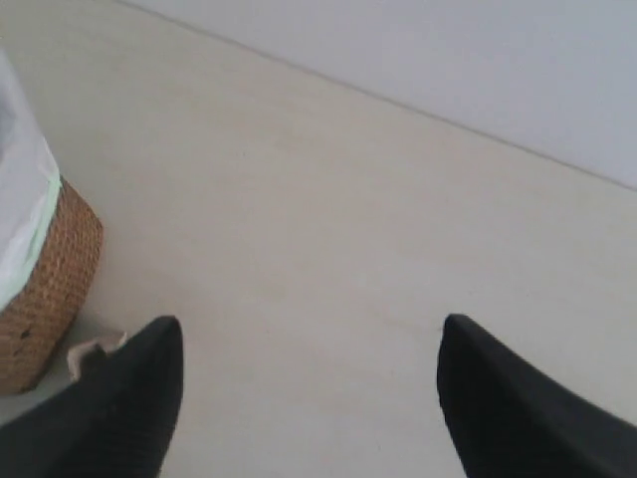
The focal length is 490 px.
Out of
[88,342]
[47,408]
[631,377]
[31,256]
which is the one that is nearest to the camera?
[47,408]

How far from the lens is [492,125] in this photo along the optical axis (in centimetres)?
53.5

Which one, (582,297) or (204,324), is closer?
(204,324)

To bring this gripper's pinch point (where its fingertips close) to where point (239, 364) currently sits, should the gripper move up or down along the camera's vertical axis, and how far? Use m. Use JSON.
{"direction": "down", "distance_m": 0.096}

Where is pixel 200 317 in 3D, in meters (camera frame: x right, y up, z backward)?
(-0.104, -0.088, -0.440)

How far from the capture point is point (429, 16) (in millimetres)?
421

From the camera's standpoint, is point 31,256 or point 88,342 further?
point 88,342

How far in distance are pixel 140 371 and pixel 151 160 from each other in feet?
1.39

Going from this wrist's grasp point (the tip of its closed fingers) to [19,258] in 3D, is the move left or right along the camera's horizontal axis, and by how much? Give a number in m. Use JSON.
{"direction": "left", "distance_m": 0.158}

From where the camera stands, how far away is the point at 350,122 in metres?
0.53

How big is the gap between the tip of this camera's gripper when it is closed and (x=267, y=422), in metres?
0.33

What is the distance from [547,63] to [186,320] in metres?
0.39

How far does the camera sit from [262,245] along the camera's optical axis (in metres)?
0.47

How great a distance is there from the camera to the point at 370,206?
50.0cm

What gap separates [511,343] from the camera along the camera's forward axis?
18.50 inches

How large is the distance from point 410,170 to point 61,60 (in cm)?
38.1

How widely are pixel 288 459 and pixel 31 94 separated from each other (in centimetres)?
42.5

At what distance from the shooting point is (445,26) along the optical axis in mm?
425

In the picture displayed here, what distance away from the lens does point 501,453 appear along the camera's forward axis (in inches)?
3.51

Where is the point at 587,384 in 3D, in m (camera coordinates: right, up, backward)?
(0.255, -0.156, -0.466)

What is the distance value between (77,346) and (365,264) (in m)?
0.27

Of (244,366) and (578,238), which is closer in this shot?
(244,366)

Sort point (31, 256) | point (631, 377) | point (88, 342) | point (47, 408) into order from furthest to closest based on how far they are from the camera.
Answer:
point (631, 377) > point (88, 342) > point (31, 256) > point (47, 408)

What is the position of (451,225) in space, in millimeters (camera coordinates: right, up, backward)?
(138, -7, -504)

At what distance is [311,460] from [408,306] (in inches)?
6.31

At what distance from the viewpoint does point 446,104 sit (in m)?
0.52

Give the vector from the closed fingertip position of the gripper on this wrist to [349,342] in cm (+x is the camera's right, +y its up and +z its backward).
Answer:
(3.0, -8.1, -32.9)
